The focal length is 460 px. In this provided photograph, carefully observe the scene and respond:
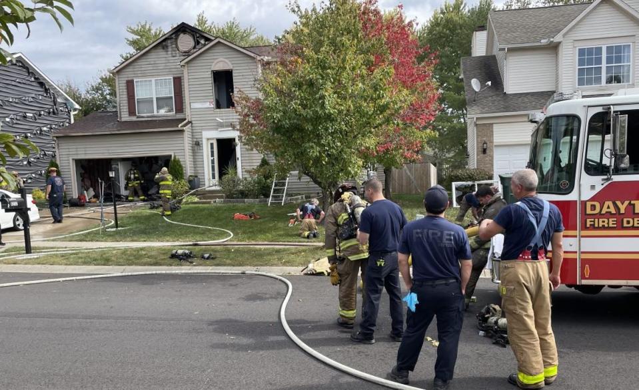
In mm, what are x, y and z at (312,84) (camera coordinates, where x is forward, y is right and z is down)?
(9445, -137, -2261)

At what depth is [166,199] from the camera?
15.6 meters

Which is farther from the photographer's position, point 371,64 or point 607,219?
point 371,64

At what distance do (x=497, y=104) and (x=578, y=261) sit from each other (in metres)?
15.2

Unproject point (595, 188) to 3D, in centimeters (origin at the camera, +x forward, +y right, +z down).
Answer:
(505, 303, -7)

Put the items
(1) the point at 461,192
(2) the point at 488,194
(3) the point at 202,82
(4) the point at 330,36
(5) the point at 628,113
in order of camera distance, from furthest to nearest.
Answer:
(3) the point at 202,82 > (1) the point at 461,192 > (4) the point at 330,36 > (2) the point at 488,194 > (5) the point at 628,113

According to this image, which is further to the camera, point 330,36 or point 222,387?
point 330,36

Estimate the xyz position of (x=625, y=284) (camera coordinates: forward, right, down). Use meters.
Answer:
(5.11, 3.39, 0.99)

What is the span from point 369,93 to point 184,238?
19.9 ft

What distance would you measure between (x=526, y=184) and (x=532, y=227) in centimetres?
39

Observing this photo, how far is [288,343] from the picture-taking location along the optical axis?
16.6 ft

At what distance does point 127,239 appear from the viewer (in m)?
12.0

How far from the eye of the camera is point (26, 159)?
856 inches

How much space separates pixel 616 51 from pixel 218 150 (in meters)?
16.8

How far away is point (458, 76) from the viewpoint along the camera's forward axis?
106 feet

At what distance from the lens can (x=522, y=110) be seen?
18172mm

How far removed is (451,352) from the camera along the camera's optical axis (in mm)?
3822

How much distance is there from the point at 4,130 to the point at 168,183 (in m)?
12.3

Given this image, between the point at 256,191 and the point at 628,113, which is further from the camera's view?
the point at 256,191

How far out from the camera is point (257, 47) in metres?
21.3

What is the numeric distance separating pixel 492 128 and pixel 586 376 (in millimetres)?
15936

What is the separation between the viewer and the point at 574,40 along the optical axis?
18016mm

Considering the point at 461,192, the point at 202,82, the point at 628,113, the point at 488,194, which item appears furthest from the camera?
the point at 202,82
